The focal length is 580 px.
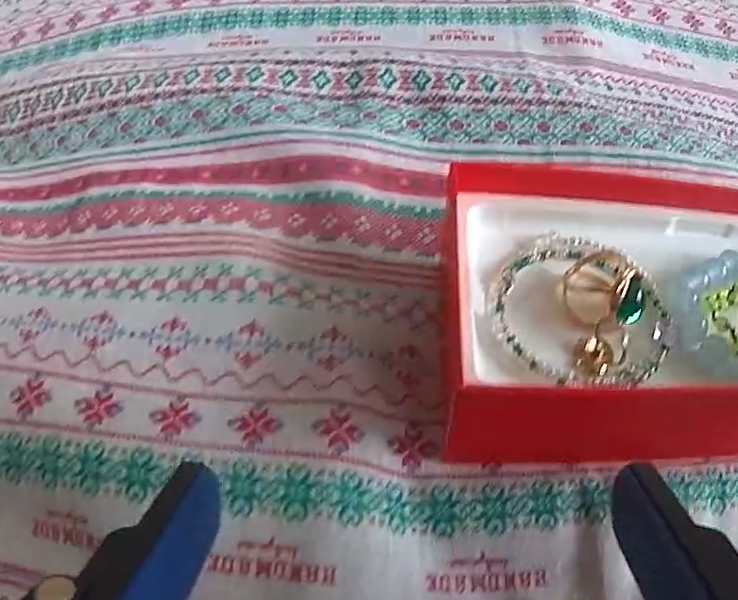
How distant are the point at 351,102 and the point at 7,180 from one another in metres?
0.195

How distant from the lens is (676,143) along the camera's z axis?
265 millimetres

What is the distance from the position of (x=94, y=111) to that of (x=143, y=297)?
0.457 ft

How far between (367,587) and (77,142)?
0.264 metres

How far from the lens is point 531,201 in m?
0.208

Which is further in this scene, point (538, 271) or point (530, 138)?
point (530, 138)

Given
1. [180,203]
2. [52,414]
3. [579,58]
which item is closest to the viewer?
[52,414]

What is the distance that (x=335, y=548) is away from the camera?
0.544ft

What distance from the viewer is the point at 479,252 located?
0.197 m

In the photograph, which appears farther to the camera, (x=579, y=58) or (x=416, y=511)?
(x=579, y=58)

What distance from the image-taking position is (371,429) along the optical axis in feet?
0.636

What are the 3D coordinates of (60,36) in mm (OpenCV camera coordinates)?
(-230, -194, 353)

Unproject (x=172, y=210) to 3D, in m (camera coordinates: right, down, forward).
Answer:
(-0.085, -0.039, 0.241)

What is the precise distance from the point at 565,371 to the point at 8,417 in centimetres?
19.3

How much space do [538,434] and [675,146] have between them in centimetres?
18.5

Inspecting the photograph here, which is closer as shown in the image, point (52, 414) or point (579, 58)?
point (52, 414)

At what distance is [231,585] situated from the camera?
0.160 m

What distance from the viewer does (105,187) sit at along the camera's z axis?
0.838 feet

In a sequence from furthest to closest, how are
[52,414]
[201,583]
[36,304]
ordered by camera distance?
[36,304] > [52,414] > [201,583]

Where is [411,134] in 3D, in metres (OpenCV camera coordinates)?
(0.020, -0.080, 0.273)

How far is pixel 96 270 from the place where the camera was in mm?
226

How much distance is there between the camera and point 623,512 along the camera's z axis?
103 millimetres

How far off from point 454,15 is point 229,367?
271 mm
